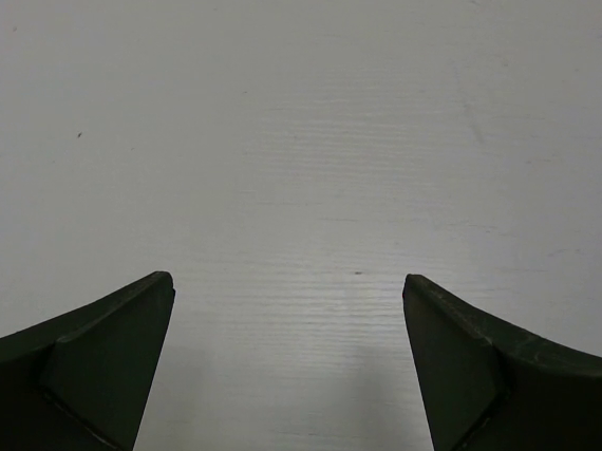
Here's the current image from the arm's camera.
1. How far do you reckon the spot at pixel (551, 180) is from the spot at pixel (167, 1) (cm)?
~28.1 centimeters
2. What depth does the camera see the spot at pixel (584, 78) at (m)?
~0.255 meters
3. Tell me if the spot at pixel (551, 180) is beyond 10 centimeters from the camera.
Yes
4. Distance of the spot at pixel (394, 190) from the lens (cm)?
~22.5 centimeters
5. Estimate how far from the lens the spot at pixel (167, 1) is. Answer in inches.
~11.9 inches
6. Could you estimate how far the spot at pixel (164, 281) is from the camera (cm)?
~14.4 centimeters
